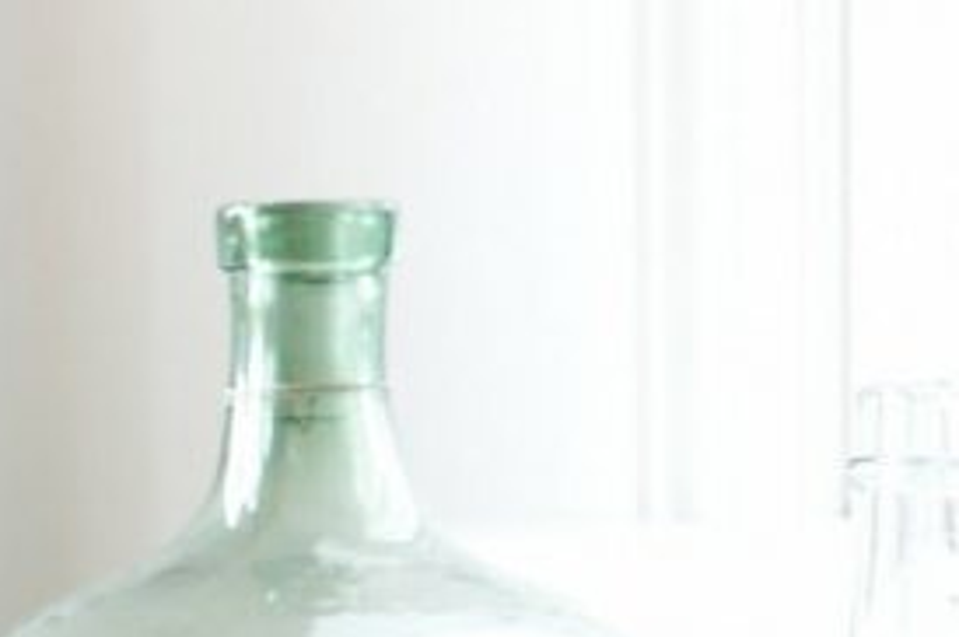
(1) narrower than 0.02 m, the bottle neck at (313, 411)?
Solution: Nope
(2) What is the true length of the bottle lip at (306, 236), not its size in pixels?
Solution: 0.05 m
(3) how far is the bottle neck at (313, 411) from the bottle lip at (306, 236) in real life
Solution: 0.05 m
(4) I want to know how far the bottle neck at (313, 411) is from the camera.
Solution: 2.16 m
